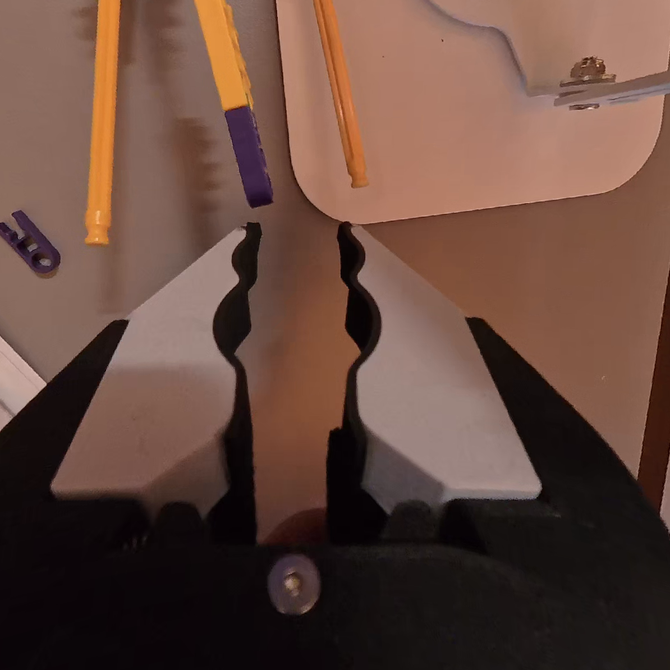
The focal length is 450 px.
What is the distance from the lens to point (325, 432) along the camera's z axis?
224 mm

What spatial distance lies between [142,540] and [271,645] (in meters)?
0.03

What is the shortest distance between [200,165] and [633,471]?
0.29 m

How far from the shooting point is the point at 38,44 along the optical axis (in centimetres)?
13.3

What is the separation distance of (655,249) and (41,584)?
272mm

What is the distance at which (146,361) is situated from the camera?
81 millimetres

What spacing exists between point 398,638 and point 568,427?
0.143 feet

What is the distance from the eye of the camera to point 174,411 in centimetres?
7.4

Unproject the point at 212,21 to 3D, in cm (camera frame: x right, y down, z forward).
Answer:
(-2.8, -7.2, 9.2)

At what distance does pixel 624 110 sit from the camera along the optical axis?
197 mm

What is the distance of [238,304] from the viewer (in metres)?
0.10

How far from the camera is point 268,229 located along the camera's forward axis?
0.18 metres

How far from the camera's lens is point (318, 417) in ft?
0.72

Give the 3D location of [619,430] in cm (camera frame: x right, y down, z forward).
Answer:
(15.4, 4.9, 27.4)

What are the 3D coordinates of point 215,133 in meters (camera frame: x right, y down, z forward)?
(-0.046, -0.077, 0.160)

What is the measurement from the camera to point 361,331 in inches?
4.31
